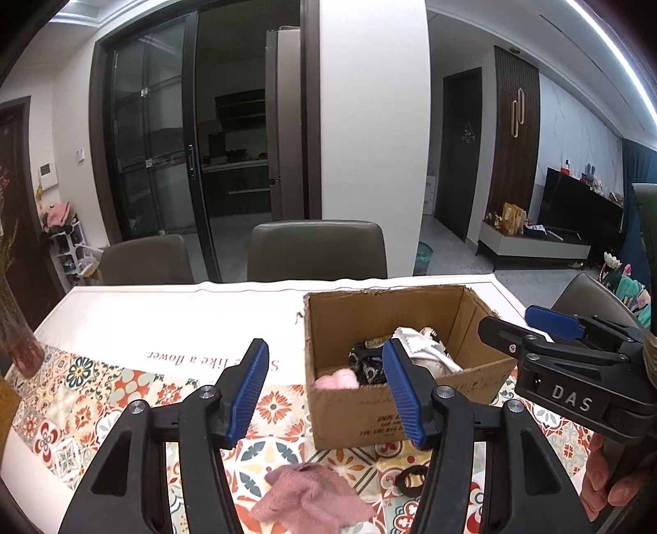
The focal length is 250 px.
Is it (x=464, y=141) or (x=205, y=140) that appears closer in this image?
(x=464, y=141)

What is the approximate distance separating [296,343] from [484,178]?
2.665 metres

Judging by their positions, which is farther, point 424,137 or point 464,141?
point 464,141

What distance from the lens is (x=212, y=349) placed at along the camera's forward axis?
16.78 inches

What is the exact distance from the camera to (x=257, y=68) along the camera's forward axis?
7.711 ft

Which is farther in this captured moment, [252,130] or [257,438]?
[252,130]

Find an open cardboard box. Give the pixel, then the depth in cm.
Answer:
[370,415], 22.0 cm

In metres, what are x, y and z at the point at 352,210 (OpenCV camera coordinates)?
(0.151, -0.389, 1.377)

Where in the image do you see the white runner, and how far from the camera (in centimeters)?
(173,321), 49.0 centimeters

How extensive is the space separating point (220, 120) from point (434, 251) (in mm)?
3238

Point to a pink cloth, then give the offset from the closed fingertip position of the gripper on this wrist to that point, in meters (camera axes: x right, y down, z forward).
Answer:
(308, 491), offset (-0.018, 0.192, 0.069)

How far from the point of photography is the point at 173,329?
1.528 ft

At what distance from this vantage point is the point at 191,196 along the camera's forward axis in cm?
135.2

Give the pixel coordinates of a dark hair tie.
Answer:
[413,481]

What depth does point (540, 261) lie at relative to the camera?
2064 millimetres

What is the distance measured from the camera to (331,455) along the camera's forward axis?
27.0 cm

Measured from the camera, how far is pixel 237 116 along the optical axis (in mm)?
2754

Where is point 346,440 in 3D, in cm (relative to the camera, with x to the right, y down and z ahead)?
(2.4, 18.9, 25.3)

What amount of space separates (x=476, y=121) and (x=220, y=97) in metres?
3.208

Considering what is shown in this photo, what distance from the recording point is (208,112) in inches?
103.96

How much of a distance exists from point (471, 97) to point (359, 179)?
88.06 inches
